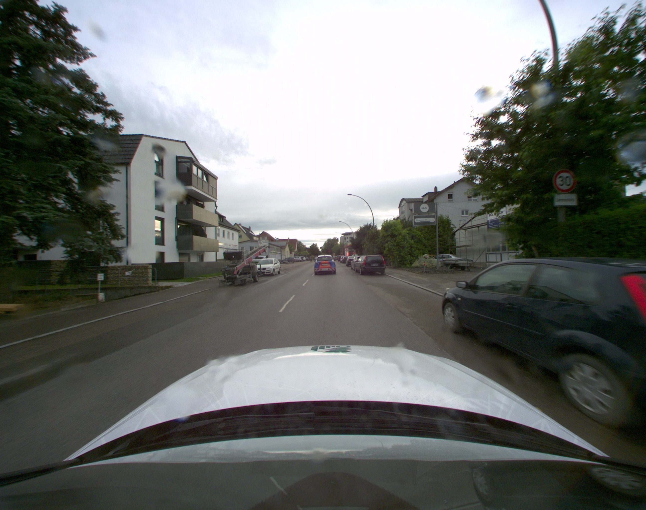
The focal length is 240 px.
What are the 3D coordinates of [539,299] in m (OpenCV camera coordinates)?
(2.44, 0.52, 2.79)

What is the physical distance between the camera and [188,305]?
8254 millimetres

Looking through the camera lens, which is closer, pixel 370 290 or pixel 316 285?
pixel 370 290

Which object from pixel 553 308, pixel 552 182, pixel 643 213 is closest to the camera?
pixel 553 308

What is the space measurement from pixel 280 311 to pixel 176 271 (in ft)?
44.6

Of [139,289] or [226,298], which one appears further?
[139,289]

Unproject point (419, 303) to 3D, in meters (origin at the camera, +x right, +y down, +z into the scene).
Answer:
(2.77, 1.47, 7.29)

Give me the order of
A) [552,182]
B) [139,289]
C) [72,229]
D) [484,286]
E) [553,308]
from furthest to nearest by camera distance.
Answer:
[139,289]
[72,229]
[552,182]
[484,286]
[553,308]

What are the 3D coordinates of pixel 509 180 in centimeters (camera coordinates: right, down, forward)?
(508, -200, 674)

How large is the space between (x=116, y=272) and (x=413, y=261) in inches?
835

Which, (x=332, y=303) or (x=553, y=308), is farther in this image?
(x=332, y=303)

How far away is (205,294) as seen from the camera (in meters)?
10.8

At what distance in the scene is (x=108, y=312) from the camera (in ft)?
24.9

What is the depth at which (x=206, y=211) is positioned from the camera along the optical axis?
959 inches

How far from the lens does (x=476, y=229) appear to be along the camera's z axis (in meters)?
26.9

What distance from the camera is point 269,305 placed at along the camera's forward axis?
759 centimetres

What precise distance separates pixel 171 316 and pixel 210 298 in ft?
9.82

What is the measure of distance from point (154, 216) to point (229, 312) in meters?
17.0

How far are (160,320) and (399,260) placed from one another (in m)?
19.5

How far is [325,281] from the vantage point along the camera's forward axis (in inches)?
544

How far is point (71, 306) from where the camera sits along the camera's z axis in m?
8.17

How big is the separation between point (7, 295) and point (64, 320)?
11.6ft

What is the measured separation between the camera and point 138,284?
13.1 m
